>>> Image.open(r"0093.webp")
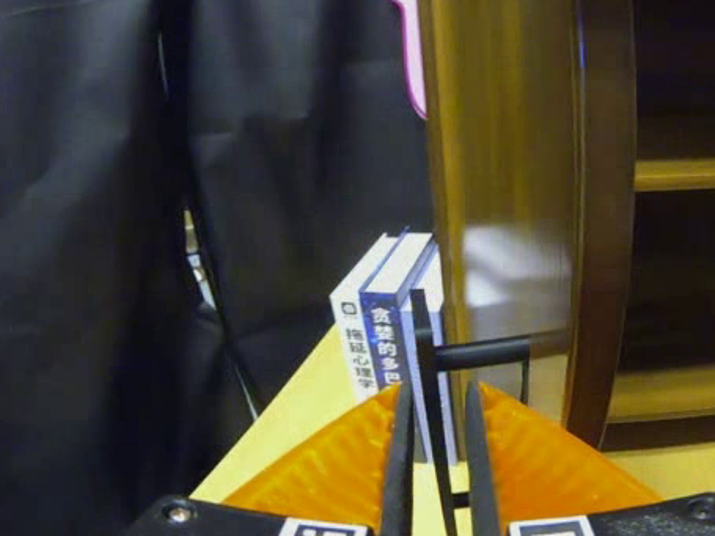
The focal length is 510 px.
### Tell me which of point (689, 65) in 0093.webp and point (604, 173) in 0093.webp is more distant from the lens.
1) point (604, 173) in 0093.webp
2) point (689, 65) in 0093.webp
2

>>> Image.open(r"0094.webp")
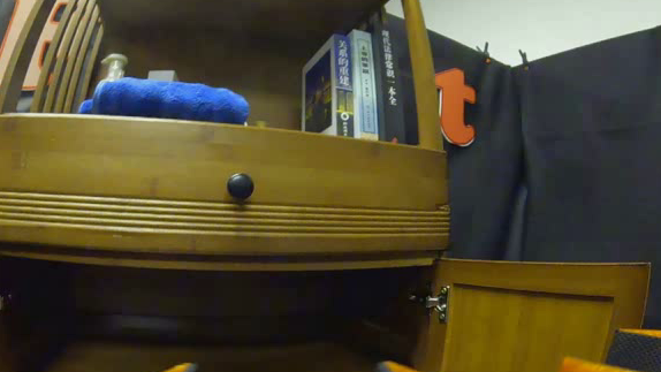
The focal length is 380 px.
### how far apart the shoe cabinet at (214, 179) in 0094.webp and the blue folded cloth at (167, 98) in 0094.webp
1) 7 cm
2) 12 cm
2

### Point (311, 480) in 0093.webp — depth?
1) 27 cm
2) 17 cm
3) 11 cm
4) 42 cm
3

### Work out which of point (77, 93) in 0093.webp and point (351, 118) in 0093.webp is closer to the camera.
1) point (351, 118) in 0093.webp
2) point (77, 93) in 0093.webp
2

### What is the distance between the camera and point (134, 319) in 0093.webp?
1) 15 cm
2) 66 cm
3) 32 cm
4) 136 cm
2

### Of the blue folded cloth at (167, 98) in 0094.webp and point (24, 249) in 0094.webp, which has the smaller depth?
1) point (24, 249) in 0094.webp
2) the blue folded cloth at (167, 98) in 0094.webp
1

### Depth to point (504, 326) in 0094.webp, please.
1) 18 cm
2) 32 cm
2

